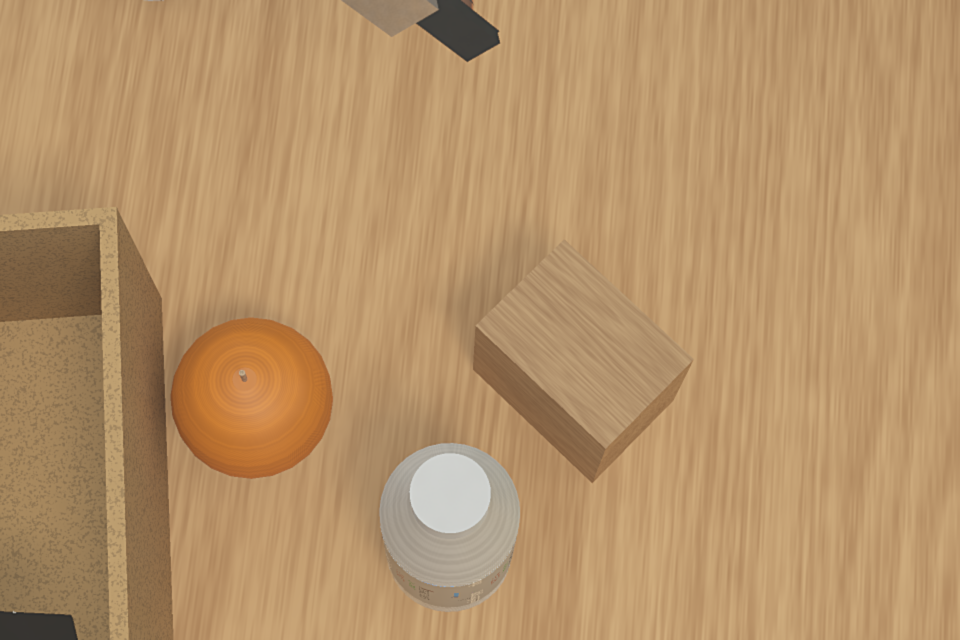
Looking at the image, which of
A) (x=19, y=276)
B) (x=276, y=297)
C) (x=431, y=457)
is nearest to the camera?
(x=431, y=457)

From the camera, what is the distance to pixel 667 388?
0.758 meters

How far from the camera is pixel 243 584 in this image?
79.4 centimetres

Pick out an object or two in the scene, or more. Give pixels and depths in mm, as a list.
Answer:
- block (578, 360): 753 mm

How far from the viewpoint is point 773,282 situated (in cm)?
83.8

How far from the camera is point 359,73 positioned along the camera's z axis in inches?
33.98

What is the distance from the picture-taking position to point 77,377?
2.677 feet

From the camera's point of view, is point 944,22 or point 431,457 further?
point 944,22

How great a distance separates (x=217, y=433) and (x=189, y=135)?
0.166 m

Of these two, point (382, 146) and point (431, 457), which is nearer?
point (431, 457)

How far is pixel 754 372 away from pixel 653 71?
0.499ft

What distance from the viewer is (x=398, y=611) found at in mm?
792

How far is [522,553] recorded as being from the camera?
800mm

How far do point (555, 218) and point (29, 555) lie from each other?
277 mm

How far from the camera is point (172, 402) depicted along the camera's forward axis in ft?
2.542

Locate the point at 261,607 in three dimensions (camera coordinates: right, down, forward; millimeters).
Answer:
(-94, 124, 792)

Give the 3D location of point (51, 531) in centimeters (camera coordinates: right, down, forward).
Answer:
(-18.5, 9.1, 79.6)

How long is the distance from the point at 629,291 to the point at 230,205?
0.186 meters
